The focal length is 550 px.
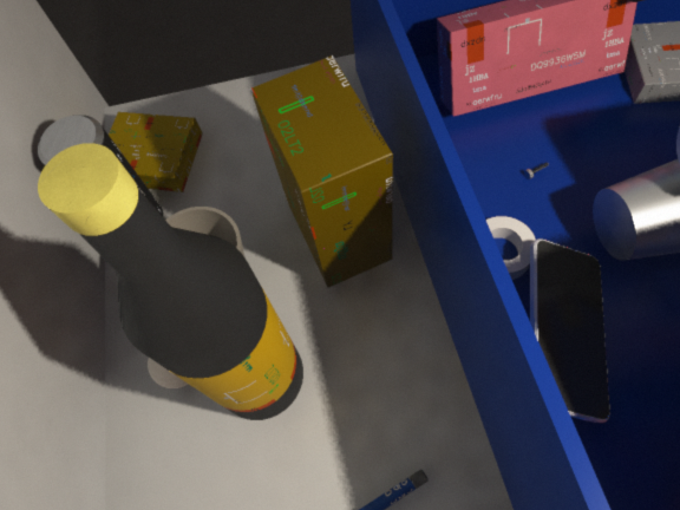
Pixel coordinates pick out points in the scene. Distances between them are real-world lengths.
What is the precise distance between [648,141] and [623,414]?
0.267 metres

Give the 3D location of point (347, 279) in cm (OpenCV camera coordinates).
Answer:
(0.7, 2.2, 49.7)

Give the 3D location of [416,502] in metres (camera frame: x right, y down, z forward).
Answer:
(0.058, 0.187, 0.414)

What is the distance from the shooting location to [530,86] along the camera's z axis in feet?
1.779

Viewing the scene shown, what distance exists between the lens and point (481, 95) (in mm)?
537

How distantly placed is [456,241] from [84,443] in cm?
32.0

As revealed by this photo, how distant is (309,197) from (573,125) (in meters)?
0.325

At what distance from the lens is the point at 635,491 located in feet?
1.319

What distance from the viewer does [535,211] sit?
1.669 feet

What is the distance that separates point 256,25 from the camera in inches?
61.98

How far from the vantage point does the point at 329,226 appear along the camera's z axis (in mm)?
403

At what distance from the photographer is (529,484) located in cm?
34.4

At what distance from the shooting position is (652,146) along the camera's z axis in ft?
1.732

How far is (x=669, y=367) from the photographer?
1.437 feet

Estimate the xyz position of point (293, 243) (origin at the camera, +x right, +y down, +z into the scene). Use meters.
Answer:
(-0.044, -0.011, 0.519)
